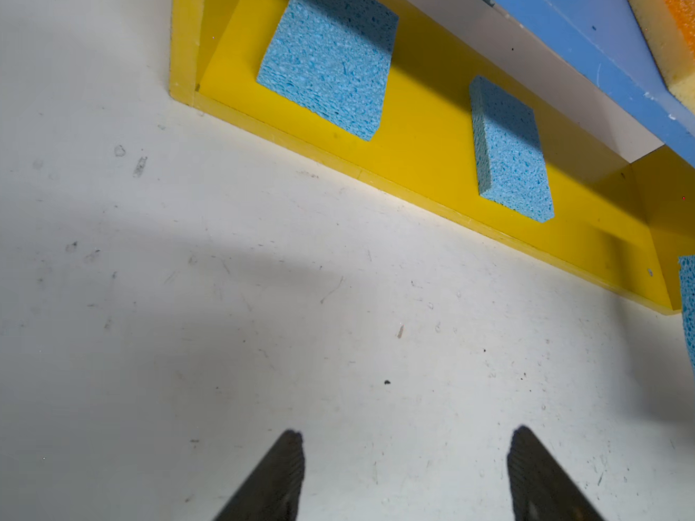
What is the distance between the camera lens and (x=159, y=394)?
16.3 centimetres

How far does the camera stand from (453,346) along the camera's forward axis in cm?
22.8

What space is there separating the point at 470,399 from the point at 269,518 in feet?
0.568

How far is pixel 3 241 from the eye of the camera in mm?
161

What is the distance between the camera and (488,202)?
0.272 metres

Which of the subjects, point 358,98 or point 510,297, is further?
point 510,297

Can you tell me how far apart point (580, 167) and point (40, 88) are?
0.438 meters

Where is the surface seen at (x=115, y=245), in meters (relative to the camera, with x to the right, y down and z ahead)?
(-0.099, -0.007, 0.174)

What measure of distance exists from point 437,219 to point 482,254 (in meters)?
0.047

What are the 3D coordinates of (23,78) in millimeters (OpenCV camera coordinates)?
(-143, -78, 182)

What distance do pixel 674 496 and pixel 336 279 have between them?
1.099 feet

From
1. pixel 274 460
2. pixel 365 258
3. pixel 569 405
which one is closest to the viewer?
pixel 274 460

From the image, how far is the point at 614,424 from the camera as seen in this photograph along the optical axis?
266 millimetres

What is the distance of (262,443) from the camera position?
171mm

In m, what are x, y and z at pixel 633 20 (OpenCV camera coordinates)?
(0.167, -0.132, 0.177)

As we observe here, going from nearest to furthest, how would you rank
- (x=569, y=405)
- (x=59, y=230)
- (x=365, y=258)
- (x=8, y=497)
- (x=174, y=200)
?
(x=8, y=497) → (x=59, y=230) → (x=174, y=200) → (x=365, y=258) → (x=569, y=405)

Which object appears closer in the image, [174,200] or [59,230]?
[59,230]

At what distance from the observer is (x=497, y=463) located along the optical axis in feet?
0.698

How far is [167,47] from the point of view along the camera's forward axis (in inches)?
8.40

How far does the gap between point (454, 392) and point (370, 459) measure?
0.214 ft

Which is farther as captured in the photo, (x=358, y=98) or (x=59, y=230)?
(x=358, y=98)

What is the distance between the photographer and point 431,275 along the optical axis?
0.785ft

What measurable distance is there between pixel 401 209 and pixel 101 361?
0.175 meters
